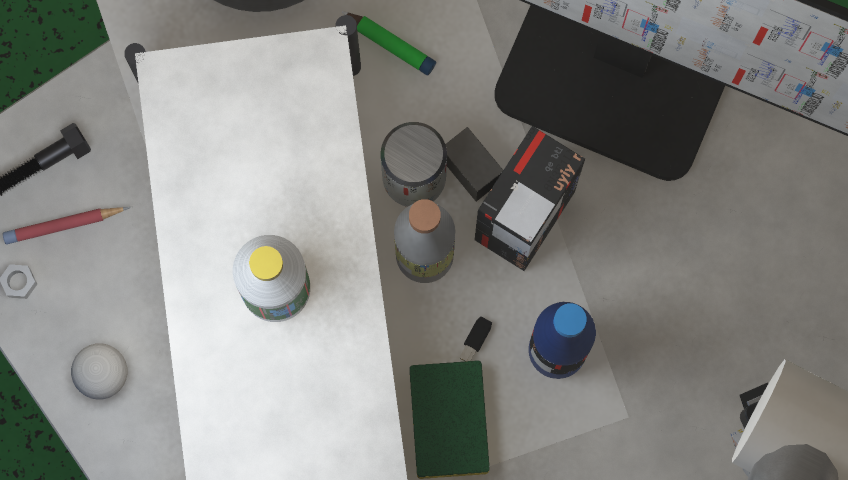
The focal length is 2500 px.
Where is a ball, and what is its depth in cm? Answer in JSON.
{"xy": [99, 371], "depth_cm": 250.9}
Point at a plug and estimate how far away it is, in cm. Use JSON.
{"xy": [476, 338], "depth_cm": 255.6}
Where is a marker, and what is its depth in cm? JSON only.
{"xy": [60, 224], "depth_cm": 257.8}
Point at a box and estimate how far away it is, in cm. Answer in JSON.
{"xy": [528, 198], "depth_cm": 241.4}
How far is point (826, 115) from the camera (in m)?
2.414
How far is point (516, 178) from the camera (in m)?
2.417
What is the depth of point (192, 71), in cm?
244.2
